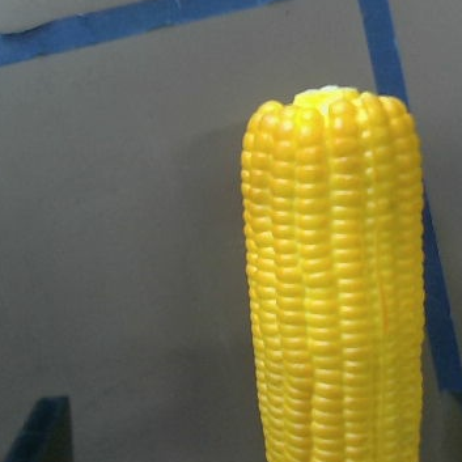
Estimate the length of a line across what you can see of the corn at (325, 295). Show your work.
True size ≈ 4.9 cm
Edges: (250, 296), (423, 294)
Apparent size = sqrt((423 - 250)^2 + (296 - 294)^2) = 173 px
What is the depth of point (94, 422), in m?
0.20
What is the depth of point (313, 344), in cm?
16.4
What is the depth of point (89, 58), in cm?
19.1
